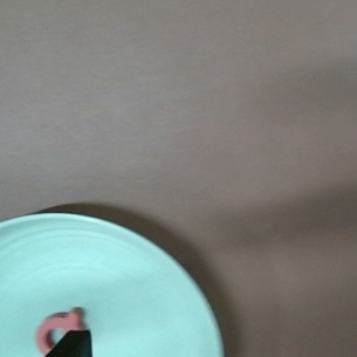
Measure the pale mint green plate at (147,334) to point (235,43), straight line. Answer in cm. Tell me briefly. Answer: About 20.2 centimetres.
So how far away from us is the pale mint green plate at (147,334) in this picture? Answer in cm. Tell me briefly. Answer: Depth: 31.6 centimetres.
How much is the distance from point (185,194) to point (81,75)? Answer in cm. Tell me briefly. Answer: 10.0 centimetres or so.
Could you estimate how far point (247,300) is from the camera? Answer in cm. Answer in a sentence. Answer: The camera is 30.8 centimetres from point (247,300).
